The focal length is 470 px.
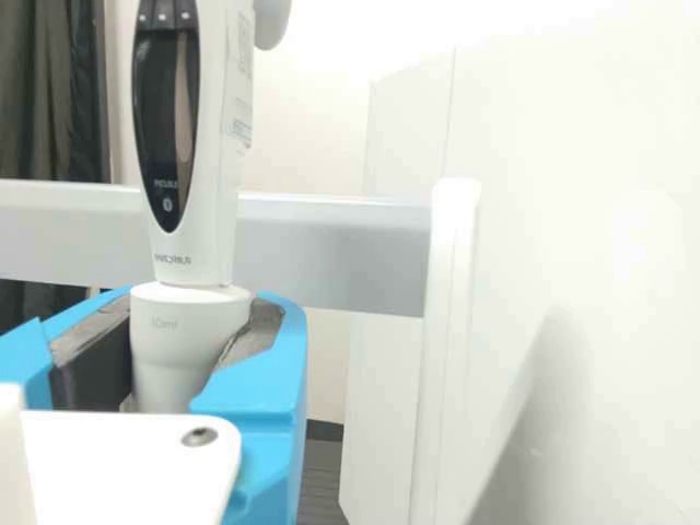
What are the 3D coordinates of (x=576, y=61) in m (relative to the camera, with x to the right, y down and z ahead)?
(0.103, -0.093, 0.225)

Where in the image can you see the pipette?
[219, 208]

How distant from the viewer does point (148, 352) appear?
106mm

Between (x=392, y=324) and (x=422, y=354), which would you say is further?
(x=392, y=324)

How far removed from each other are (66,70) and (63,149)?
6.47 inches

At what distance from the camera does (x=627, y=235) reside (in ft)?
0.663

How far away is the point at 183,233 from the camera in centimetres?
10.5

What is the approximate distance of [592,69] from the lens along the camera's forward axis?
21.7 cm

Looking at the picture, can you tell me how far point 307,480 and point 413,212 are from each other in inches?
20.66

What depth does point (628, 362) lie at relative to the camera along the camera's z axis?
0.663 feet

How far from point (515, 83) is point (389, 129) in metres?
0.163

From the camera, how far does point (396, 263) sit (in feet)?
0.684

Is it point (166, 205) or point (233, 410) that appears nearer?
point (233, 410)

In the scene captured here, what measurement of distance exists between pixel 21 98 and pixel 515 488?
3.722 ft

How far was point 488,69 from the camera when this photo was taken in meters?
0.286

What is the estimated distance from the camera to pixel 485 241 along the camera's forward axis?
29.1 cm

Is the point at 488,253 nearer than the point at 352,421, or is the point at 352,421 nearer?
the point at 488,253

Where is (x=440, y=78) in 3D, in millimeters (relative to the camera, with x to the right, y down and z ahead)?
(60, -129, 336)
